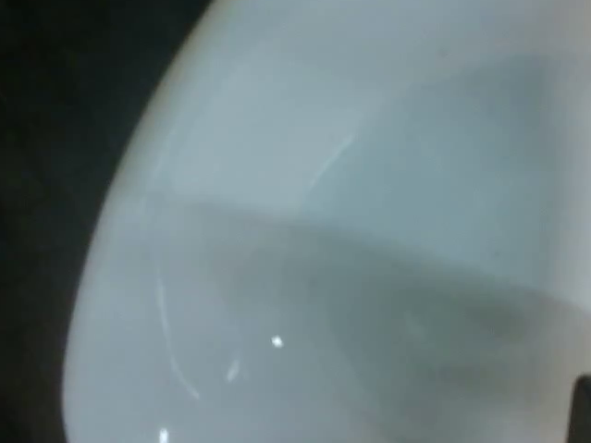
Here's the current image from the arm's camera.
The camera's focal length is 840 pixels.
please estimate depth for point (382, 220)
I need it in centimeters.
14.0 cm
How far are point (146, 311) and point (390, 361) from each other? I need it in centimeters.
4.4 cm
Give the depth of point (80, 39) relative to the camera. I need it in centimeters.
14.1 cm
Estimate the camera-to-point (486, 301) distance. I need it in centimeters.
14.3 cm
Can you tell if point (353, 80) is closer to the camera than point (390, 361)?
yes
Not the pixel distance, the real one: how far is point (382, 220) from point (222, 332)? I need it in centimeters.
3.2 cm
